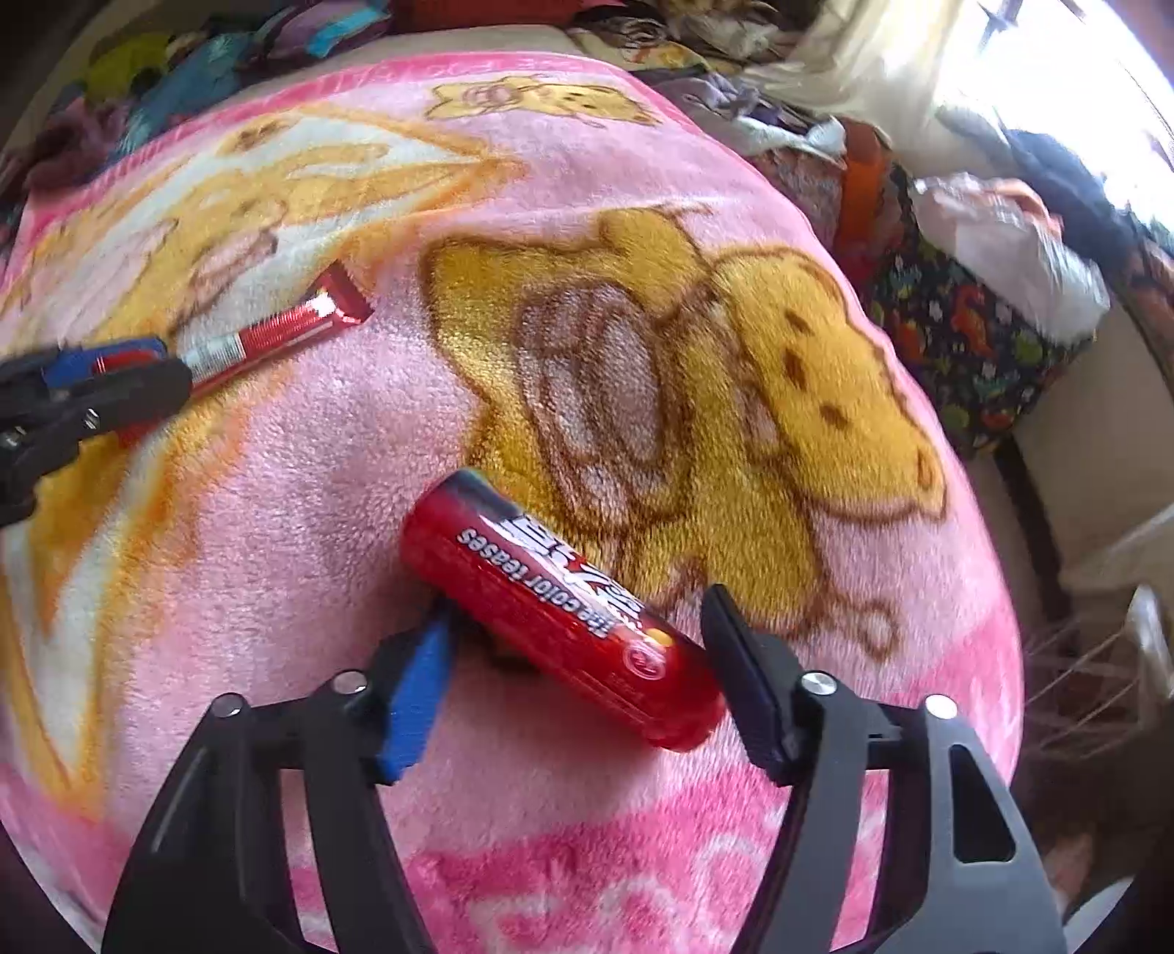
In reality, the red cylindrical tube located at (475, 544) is 2 centimetres wide.
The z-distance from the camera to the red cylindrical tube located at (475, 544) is 8 centimetres.
